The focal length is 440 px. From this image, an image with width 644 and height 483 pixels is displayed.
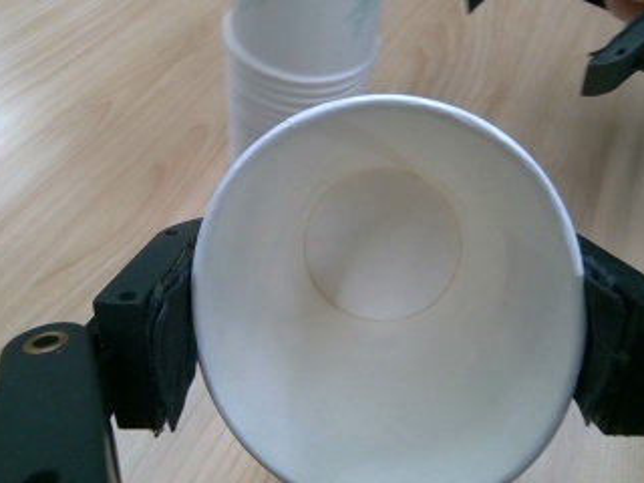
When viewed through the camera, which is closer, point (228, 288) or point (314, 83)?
point (228, 288)

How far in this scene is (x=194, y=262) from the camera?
0.081 m

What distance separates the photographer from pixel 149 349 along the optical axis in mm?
68

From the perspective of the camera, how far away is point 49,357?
0.061 meters

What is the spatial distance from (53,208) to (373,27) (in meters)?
0.202

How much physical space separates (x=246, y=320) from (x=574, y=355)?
6.1 cm

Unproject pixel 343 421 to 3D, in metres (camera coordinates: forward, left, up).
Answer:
(0.088, -0.004, -0.036)

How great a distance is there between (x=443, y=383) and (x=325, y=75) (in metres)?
0.145

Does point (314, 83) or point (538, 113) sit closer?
point (314, 83)

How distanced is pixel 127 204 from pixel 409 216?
21.0 centimetres

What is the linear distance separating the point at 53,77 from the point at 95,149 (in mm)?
77

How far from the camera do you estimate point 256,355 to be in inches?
3.46

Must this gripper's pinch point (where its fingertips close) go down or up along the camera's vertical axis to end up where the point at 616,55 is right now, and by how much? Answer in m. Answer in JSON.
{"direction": "up", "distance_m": 0.082}

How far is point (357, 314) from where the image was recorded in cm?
10.8

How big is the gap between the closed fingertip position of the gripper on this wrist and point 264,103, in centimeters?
11.9

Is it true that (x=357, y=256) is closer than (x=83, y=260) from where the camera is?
Yes

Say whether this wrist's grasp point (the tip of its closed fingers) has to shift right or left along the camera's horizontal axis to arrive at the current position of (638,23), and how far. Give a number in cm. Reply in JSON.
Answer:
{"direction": "right", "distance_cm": 11.8}

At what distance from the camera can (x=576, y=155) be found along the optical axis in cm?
33.9

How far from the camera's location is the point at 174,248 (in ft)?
0.272

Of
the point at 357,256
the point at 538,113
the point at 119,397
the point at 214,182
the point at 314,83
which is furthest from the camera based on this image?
the point at 538,113

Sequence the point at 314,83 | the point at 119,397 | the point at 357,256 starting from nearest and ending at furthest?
the point at 119,397 → the point at 357,256 → the point at 314,83

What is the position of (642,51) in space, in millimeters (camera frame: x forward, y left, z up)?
(175, -128, 76)

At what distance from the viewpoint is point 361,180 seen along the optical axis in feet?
0.323

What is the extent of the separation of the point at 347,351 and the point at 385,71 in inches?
12.14

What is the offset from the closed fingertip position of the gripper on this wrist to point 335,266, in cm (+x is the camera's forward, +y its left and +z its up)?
(-0.9, 0.5, 0.2)

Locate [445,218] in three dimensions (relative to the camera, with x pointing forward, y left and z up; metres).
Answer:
(0.098, -0.028, 0.005)

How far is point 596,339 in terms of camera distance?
2.90 inches
